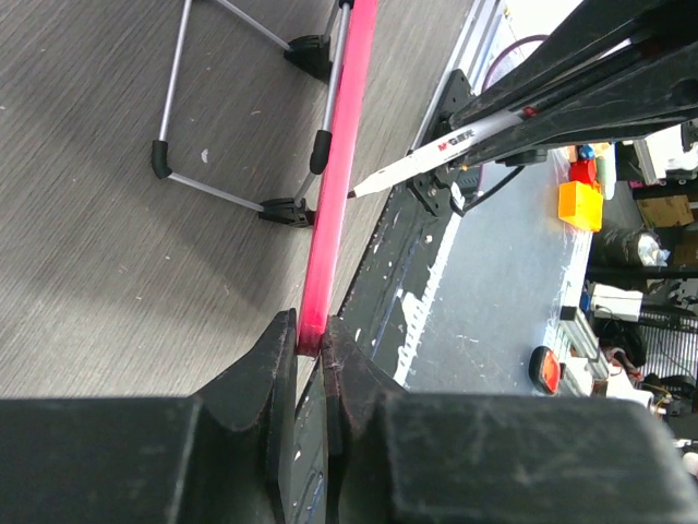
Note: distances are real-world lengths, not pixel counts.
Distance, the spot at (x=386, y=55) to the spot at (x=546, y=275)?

about 51.5 cm

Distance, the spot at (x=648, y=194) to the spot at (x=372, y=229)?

about 575.5 cm

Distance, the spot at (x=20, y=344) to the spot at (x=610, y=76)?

about 31.1 cm

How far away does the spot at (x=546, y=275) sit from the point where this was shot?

about 85.3 cm

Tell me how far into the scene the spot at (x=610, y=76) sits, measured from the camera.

about 16.2 cm

